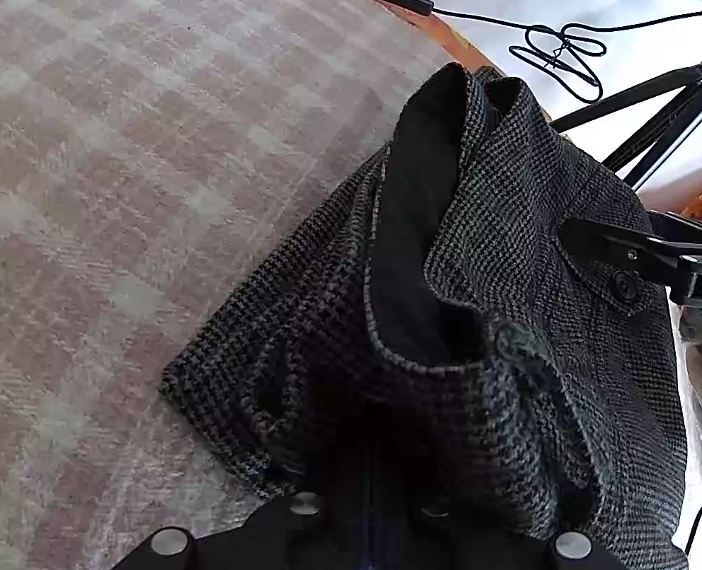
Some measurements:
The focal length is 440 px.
So how far away from us is the pink-and-cream checked blanket located at (37, 167) in this picture? Give it in centimeters. 9.8
